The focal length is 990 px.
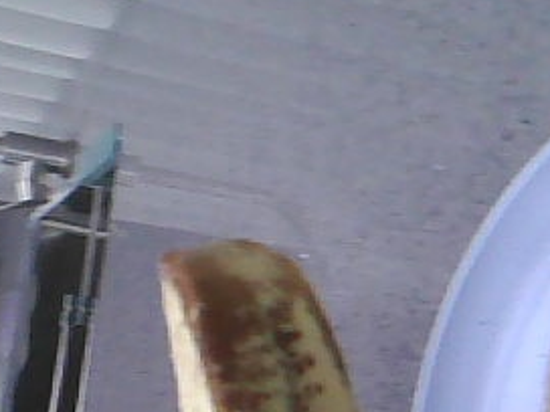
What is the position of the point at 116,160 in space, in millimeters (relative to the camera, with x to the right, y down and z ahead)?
(-163, -47, 1023)

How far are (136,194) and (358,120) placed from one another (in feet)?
1.469

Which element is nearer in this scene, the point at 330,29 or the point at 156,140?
the point at 330,29

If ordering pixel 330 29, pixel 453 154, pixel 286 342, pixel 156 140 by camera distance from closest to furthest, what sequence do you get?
pixel 286 342, pixel 453 154, pixel 330 29, pixel 156 140

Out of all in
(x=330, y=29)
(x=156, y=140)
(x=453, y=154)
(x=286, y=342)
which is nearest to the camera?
(x=286, y=342)

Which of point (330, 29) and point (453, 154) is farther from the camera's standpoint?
point (330, 29)

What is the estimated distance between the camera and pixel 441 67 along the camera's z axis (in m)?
0.445

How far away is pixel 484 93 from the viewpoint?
408mm

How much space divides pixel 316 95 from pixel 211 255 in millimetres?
440

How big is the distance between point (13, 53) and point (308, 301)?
4.171ft

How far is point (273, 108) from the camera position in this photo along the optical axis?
24.64 inches

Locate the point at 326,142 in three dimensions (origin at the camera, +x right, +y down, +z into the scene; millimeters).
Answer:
(28, -34, 541)

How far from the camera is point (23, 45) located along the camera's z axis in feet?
4.126

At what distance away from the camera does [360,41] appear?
0.526 metres

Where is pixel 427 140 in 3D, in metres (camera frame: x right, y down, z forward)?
(0.067, -0.029, 0.443)

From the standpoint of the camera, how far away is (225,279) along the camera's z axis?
0.425ft

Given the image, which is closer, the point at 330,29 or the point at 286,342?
the point at 286,342

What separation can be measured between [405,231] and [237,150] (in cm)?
25.1

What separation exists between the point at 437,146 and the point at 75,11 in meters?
0.805

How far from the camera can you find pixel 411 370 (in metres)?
0.415

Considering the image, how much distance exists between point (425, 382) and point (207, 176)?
40.3 centimetres

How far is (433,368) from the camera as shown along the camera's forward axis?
344 millimetres

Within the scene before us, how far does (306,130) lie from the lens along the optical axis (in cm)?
57.1
